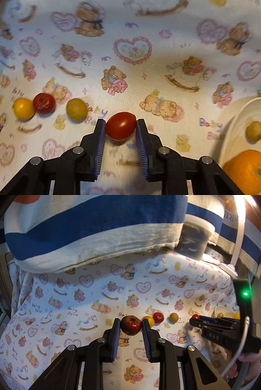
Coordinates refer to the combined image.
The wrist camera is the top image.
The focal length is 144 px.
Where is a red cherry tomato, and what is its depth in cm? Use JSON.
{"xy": [121, 126], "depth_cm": 11.3}
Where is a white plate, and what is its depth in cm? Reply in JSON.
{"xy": [237, 127], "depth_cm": 11.0}
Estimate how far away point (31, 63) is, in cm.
17.5
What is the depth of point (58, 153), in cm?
12.5
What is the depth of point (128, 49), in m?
0.132
